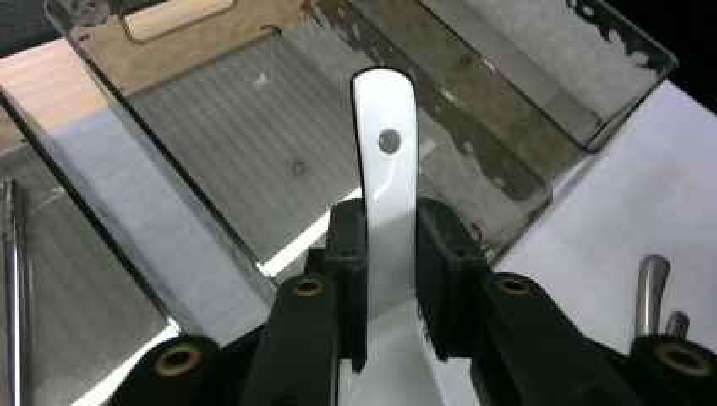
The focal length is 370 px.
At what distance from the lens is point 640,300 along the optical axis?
27.3 cm

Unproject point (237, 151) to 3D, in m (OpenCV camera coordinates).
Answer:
(-0.086, -0.037, 0.263)

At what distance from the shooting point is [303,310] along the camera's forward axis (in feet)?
0.204

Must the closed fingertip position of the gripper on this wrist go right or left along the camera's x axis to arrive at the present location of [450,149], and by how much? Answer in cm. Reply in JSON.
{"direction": "right", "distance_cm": 5.3}

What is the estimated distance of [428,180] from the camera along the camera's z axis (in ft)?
0.926

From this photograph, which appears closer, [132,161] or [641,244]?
[132,161]

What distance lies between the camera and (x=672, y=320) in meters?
0.273

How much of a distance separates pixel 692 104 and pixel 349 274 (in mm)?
498

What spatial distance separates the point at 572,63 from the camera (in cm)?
34.4

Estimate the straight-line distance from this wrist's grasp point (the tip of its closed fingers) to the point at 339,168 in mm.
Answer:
165

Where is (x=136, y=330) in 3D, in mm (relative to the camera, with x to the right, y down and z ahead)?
(-123, 71, 202)

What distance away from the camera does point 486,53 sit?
0.366 m

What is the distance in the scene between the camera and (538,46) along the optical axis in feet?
1.179

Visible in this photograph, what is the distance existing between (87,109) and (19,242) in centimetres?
10.1

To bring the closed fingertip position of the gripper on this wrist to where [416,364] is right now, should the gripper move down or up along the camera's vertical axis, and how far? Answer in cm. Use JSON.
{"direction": "down", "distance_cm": 3.5}

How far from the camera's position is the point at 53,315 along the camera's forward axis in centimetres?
19.8

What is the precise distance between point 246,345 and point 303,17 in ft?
0.916

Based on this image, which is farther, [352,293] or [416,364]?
[416,364]

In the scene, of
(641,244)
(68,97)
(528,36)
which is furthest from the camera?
(528,36)

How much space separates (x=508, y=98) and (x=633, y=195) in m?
0.176

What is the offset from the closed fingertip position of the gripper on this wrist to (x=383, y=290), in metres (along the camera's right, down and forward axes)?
(-0.004, 0.016, -0.019)

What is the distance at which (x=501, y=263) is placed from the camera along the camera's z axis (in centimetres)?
26.7

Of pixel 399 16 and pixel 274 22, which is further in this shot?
pixel 274 22

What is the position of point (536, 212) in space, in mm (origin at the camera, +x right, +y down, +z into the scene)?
(98, 5, 198)

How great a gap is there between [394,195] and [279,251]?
0.163m

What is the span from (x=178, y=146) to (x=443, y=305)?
0.238 meters

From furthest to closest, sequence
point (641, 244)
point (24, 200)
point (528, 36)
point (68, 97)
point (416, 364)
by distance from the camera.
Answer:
point (528, 36), point (641, 244), point (68, 97), point (24, 200), point (416, 364)
